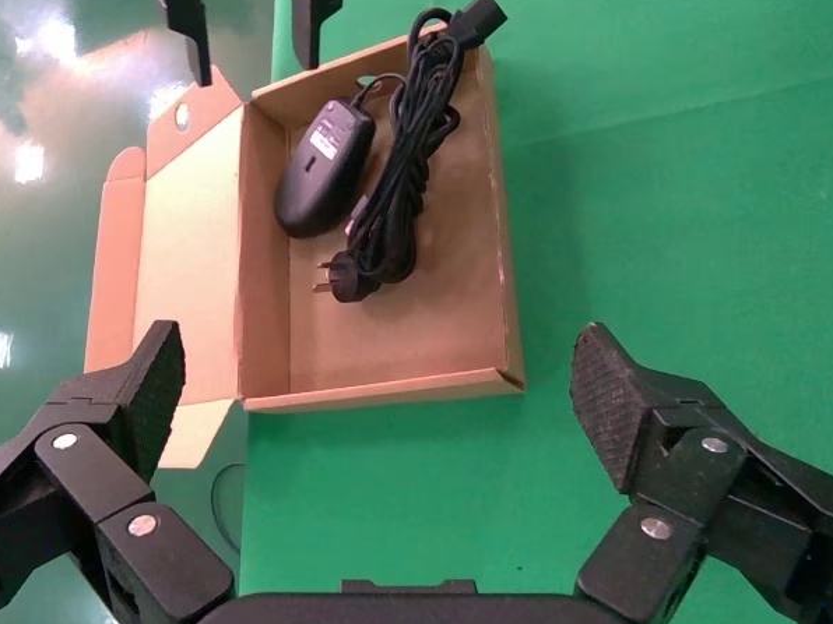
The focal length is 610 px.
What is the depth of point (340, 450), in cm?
41.9
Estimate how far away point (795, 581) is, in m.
0.098
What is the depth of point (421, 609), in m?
0.072
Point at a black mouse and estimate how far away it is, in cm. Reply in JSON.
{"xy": [323, 164], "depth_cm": 40.9}
